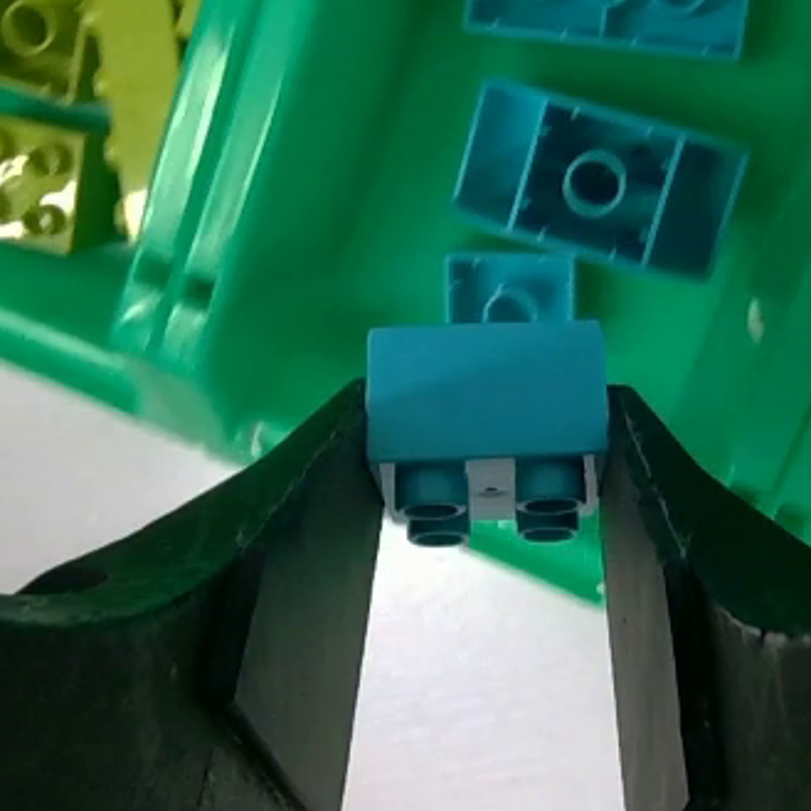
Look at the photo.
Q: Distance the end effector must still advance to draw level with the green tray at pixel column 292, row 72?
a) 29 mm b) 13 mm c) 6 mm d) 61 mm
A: d) 61 mm
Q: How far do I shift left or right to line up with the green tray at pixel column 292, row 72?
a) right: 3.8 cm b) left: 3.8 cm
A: b) left: 3.8 cm
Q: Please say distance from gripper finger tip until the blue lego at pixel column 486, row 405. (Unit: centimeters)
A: 1.6 cm
